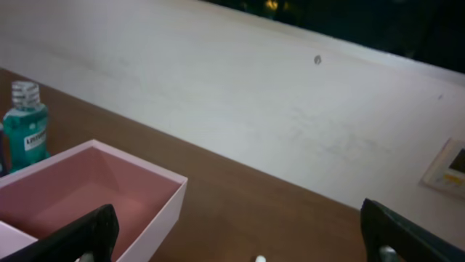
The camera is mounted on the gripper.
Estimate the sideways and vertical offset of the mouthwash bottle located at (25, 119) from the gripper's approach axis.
12.5 in left / 2.5 in down
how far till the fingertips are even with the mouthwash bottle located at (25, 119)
~10.2 in
